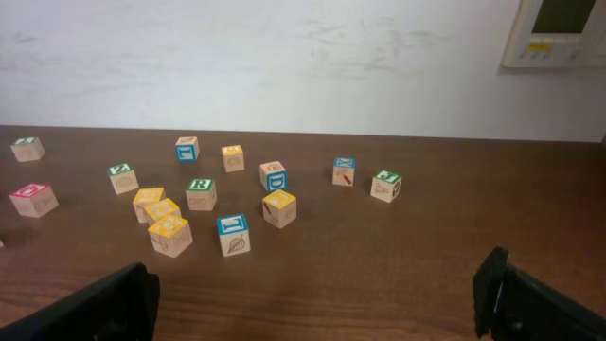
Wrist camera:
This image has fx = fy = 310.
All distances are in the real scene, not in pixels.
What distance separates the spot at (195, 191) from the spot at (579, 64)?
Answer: Approx. 25.8 in
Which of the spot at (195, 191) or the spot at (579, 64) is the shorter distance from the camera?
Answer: The spot at (195, 191)
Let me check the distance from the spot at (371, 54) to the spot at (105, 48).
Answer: Approx. 19.2 in
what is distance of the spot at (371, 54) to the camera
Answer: Approx. 21.4 in
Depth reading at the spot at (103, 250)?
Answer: Approx. 13.3 in
